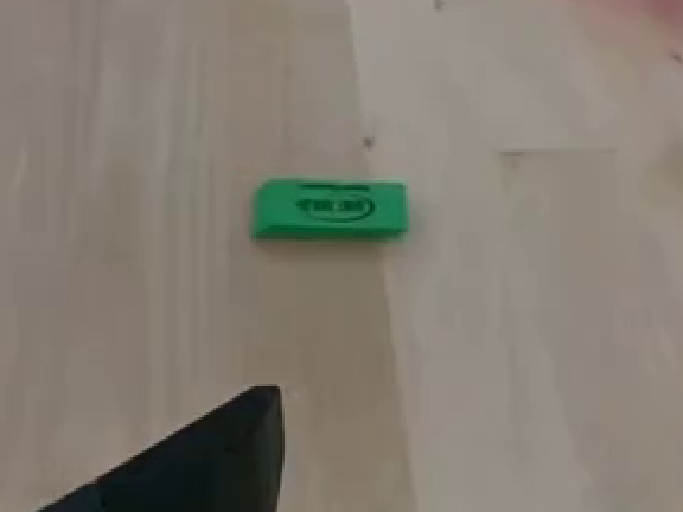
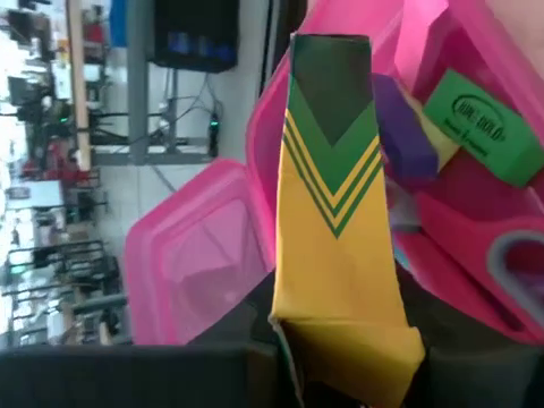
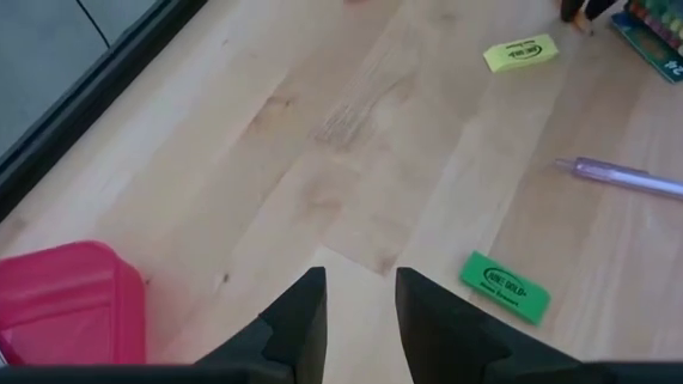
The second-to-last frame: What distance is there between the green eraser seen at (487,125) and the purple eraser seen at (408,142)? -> 28 millimetres
